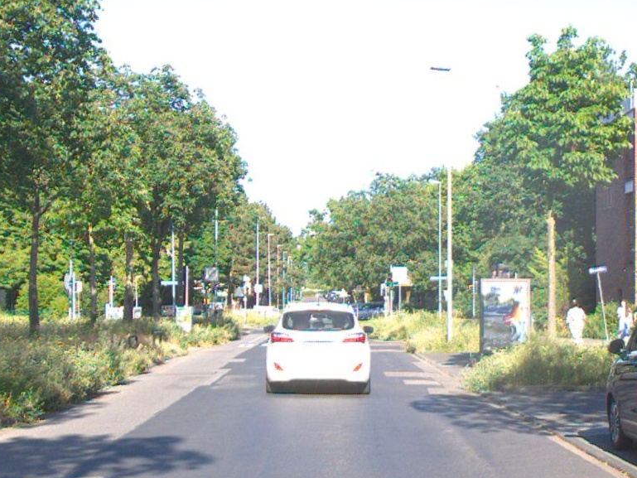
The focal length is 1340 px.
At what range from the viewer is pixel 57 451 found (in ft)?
46.6

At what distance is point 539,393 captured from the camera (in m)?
22.4

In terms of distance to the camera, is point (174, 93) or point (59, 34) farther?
point (174, 93)

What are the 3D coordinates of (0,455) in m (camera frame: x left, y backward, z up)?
(3.37, -14.12, -2.18)

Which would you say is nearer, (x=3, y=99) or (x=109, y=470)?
(x=109, y=470)

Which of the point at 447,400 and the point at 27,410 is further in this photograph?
the point at 447,400

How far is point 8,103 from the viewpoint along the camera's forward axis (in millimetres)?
22894

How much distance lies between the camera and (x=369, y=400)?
68.9 feet

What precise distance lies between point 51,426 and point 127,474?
5915 millimetres

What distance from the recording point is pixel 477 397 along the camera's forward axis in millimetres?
23009

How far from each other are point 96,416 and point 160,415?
0.93 metres

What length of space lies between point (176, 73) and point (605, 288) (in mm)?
24904

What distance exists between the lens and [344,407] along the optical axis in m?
19.7

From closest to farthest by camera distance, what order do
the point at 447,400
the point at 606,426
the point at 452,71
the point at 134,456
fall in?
the point at 134,456 < the point at 606,426 < the point at 447,400 < the point at 452,71

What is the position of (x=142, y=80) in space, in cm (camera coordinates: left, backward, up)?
(646, -4960, 553)

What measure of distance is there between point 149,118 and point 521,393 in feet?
99.4

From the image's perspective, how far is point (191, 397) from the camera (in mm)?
22223

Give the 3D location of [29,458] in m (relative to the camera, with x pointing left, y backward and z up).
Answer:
(2.96, -13.63, -2.14)

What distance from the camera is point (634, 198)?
58.4 meters

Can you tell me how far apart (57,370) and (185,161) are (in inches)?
1090

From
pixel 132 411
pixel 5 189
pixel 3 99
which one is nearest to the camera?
pixel 132 411

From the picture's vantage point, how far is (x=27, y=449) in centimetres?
1456

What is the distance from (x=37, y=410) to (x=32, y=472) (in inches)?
222
